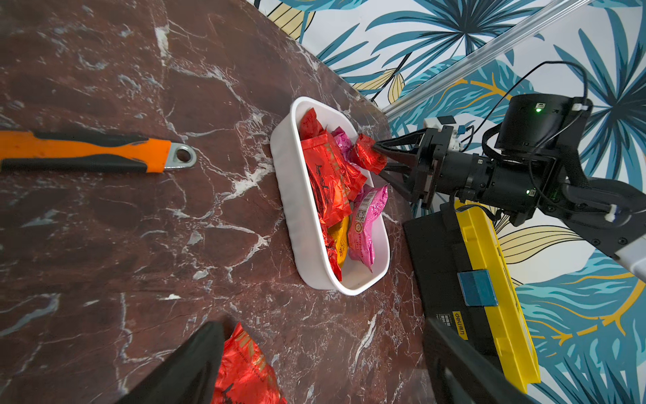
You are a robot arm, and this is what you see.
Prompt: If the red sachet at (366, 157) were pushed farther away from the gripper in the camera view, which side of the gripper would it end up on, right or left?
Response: right

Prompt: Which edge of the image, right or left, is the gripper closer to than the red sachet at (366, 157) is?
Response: left

